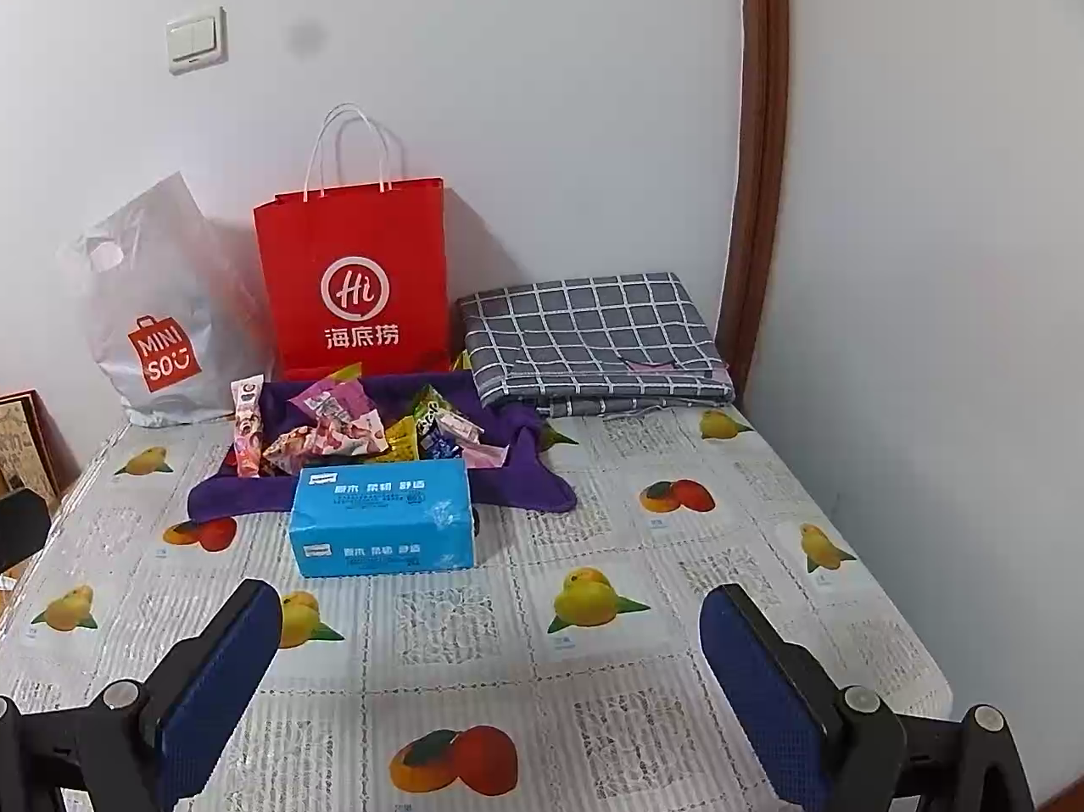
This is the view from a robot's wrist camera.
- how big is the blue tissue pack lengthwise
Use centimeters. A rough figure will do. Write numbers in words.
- Fifteen centimetres
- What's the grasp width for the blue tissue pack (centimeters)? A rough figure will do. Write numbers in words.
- Ten centimetres
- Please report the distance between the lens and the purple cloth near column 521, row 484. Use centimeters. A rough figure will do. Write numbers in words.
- Fifty centimetres
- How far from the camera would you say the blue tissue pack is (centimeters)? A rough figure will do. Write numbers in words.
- Forty-one centimetres
